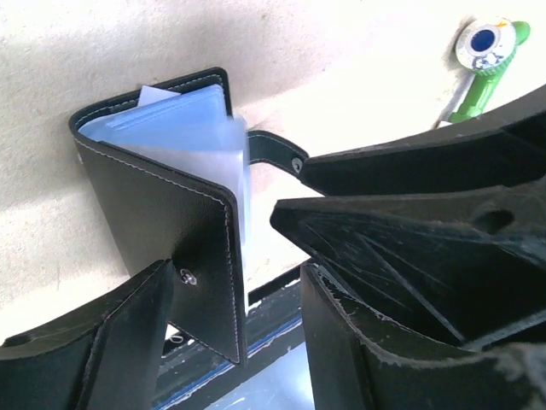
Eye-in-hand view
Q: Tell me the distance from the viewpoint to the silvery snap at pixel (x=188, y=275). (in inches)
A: 5
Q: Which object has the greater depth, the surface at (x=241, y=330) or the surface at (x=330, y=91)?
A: surface at (x=330, y=91)
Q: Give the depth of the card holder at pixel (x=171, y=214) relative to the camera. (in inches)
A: 5
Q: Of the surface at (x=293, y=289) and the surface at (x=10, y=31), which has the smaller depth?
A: surface at (x=10, y=31)
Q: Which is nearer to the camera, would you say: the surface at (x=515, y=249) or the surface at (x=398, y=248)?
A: surface at (x=515, y=249)
